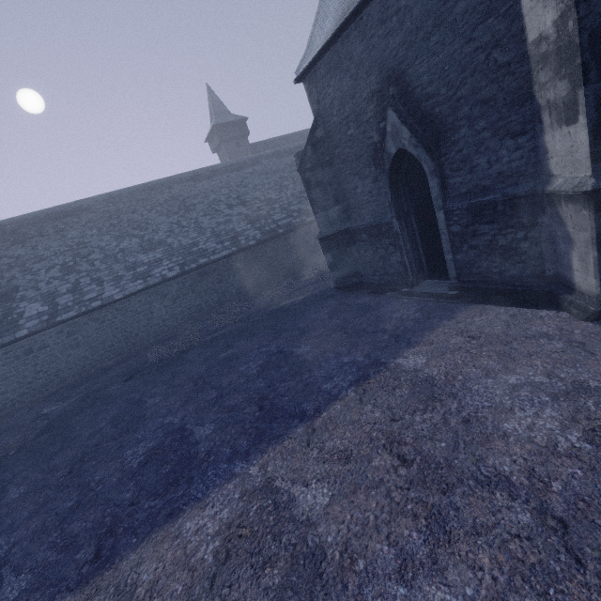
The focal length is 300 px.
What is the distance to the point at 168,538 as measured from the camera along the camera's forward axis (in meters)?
4.29

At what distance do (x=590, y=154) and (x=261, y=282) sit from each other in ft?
50.5

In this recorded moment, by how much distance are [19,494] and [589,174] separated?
41.7ft

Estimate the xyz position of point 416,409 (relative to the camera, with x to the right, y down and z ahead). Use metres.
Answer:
(1.89, 1.79, 4.91)

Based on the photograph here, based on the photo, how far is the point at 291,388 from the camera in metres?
6.88

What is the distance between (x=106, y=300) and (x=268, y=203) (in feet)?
37.0

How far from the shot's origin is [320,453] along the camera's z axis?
4766 mm

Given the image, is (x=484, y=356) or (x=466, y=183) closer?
(x=484, y=356)

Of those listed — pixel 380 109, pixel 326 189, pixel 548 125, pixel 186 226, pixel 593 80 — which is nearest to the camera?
pixel 593 80

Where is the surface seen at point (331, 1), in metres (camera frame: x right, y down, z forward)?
(0.89, -8.43, 8.47)

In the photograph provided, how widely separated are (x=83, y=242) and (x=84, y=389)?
8.70 meters

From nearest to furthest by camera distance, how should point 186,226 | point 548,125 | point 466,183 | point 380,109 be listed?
1. point 548,125
2. point 466,183
3. point 380,109
4. point 186,226

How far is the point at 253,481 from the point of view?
4719mm

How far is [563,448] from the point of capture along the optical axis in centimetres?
352

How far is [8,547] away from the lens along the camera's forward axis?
5.27 metres

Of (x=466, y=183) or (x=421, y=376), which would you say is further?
(x=466, y=183)

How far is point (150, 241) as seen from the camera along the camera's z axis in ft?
56.6

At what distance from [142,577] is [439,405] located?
4773mm

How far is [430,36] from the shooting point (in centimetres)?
642

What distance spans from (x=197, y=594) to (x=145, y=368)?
33.7ft

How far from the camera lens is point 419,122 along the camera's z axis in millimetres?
7406

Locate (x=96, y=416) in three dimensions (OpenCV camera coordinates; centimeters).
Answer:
(-639, 363, 941)

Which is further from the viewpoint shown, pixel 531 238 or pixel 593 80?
pixel 531 238
